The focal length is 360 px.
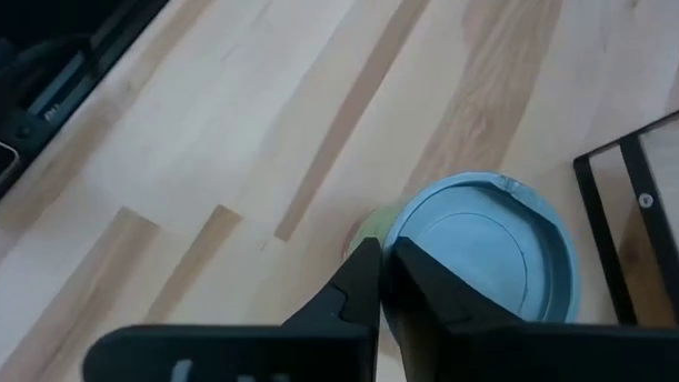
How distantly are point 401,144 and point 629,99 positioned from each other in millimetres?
167

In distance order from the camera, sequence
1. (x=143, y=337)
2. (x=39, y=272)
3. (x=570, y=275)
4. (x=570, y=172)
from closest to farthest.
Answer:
(x=143, y=337), (x=570, y=275), (x=39, y=272), (x=570, y=172)

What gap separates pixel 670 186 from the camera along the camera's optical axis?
0.175 meters

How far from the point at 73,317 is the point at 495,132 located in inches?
10.17

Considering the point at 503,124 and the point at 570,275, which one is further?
the point at 503,124

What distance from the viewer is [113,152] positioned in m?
0.206

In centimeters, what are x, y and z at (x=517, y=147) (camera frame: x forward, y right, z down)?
(22.6, 11.3, -2.8)

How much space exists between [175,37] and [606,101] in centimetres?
28.7

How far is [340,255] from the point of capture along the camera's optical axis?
0.201 metres

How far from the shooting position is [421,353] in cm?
6.9

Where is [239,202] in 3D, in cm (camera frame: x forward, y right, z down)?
(20.4, -5.6, 0.7)

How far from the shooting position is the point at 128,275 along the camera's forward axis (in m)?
0.191

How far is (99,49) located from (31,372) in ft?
0.583

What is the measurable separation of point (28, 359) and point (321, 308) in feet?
0.647

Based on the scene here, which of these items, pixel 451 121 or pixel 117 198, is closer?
pixel 117 198

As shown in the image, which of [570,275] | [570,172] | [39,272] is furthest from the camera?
[570,172]

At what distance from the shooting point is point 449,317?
0.198ft

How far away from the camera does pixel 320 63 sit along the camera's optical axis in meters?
0.229

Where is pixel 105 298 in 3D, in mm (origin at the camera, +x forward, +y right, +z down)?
(187, -121, 55)

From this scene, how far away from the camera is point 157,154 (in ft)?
0.681

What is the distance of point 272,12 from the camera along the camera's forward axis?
0.773 feet

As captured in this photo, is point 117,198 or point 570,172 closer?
point 117,198

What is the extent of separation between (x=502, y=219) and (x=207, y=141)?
0.167 meters
